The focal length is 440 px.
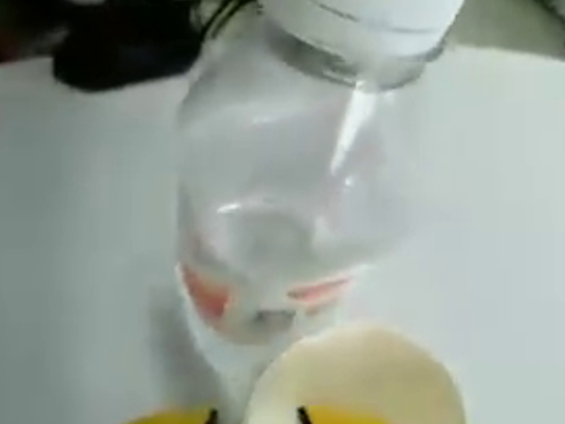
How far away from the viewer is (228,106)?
83 millimetres

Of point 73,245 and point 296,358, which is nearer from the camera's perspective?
point 296,358

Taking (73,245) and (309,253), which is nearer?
(309,253)

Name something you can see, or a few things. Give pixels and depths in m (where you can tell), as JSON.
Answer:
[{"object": "cup", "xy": [408, 385], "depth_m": 0.116}, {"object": "water bottle", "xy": [307, 172]}]

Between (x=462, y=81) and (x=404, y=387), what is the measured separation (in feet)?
0.99

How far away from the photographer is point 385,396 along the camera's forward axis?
116 millimetres

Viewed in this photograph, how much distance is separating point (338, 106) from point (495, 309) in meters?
0.20

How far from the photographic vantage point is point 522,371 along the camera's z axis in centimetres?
20.6

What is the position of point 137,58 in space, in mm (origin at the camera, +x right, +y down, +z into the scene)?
(-91, -99, 258)

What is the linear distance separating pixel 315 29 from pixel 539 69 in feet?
1.49

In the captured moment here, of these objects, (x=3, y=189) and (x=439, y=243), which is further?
(x=439, y=243)

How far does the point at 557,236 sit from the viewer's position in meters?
0.27

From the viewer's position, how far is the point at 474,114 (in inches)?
12.55

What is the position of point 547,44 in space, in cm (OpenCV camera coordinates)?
(167.9, -103.5, 224.2)

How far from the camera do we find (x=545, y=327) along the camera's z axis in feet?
0.73

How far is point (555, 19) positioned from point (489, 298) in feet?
11.06

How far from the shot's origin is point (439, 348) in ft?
0.68

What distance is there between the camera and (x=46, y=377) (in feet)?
0.53
